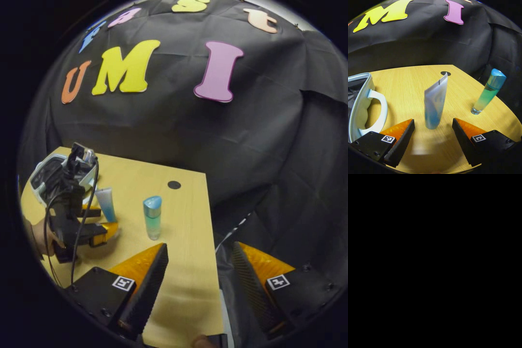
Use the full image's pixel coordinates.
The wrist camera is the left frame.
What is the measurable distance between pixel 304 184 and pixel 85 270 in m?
0.948

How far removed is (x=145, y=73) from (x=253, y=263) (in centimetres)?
78.1

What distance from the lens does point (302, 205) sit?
0.576 metres

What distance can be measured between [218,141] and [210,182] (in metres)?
0.268

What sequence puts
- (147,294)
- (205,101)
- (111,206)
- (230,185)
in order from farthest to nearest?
1. (230,185)
2. (205,101)
3. (111,206)
4. (147,294)

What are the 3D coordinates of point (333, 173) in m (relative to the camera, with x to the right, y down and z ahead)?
(0.658, -0.028, 0.413)

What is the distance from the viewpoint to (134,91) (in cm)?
61.7

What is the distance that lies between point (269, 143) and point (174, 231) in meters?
0.662

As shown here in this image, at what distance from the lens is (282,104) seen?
0.588 metres

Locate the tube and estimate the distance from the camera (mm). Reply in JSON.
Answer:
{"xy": [106, 202], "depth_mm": 388}

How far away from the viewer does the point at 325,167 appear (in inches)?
18.29

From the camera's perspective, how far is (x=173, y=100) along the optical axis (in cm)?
62.4

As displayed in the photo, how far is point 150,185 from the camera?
65.5 centimetres

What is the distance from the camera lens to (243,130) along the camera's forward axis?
26.66 inches

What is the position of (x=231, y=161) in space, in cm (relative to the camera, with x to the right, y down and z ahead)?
(29.2, -7.7, 77.2)

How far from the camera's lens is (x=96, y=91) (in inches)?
25.20

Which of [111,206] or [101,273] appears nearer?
[101,273]

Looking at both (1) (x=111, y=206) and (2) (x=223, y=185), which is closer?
(1) (x=111, y=206)
